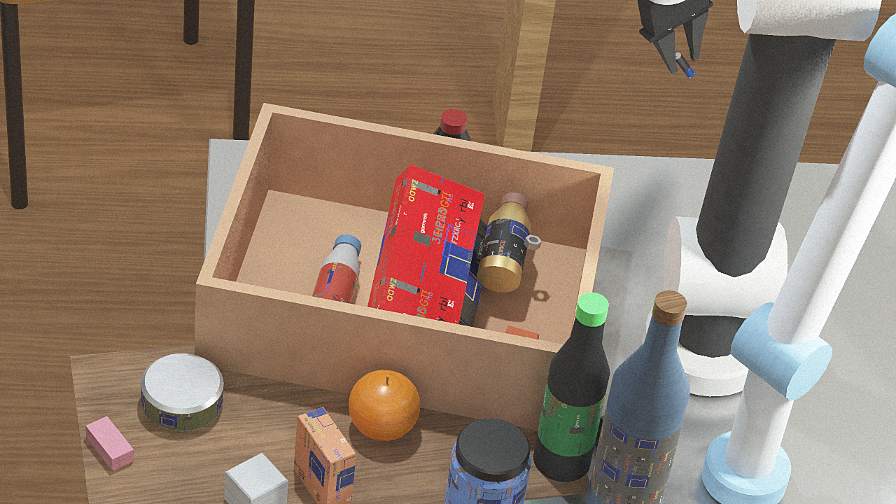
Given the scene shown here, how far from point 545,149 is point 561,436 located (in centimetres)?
174.1

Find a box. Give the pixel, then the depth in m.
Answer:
(426, 247), 2.266 m

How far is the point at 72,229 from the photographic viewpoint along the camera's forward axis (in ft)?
11.843

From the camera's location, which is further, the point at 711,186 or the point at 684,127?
the point at 684,127

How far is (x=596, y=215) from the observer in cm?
234.4

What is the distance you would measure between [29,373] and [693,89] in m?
1.391

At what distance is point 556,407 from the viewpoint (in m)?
2.154

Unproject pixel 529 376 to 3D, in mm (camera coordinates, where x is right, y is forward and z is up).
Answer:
(84, 2217, -128)

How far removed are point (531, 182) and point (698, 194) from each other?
0.834ft

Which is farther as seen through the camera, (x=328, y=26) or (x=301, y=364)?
(x=328, y=26)

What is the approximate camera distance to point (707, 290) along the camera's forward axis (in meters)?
2.242

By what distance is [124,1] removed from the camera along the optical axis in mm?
4071

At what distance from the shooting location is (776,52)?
6.586 ft

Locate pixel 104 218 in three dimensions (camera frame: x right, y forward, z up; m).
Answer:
(-0.579, 3.637, 0.056)

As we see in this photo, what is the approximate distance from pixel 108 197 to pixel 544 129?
80.3 cm

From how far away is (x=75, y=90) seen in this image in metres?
3.869

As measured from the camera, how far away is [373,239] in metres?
2.453

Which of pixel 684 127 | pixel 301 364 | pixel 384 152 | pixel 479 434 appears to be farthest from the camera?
pixel 684 127
